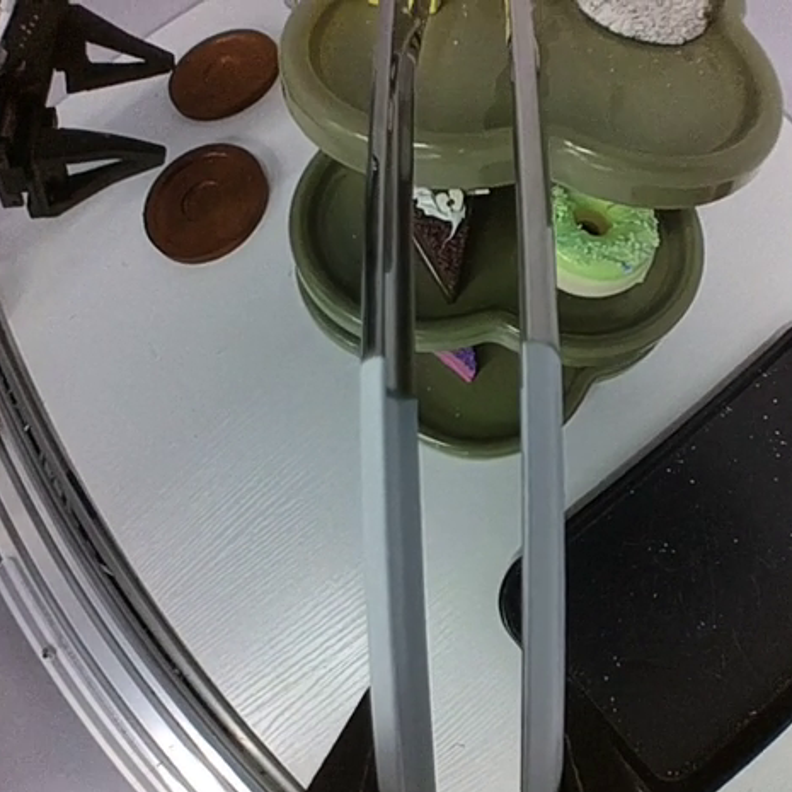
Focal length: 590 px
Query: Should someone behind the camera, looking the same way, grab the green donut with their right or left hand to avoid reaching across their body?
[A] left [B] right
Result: [B] right
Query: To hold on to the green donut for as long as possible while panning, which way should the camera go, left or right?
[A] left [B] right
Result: [B] right
